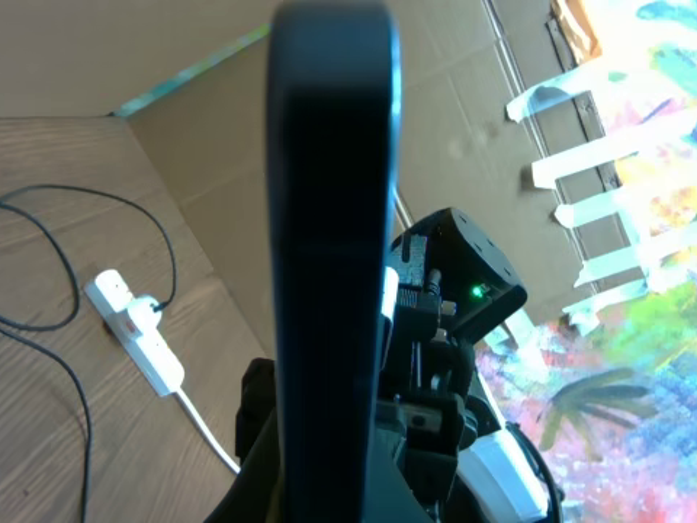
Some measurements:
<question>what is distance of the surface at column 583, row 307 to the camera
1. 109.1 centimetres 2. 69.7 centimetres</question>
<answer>1.</answer>
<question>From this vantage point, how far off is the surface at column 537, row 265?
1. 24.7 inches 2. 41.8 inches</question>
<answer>2.</answer>
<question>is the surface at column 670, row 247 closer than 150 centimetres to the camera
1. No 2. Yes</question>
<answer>2.</answer>
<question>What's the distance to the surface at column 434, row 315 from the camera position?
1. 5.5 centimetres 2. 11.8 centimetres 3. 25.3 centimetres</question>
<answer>3.</answer>
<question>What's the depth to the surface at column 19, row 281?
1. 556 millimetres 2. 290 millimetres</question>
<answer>1.</answer>
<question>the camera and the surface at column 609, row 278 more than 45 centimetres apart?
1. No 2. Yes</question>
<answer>2.</answer>
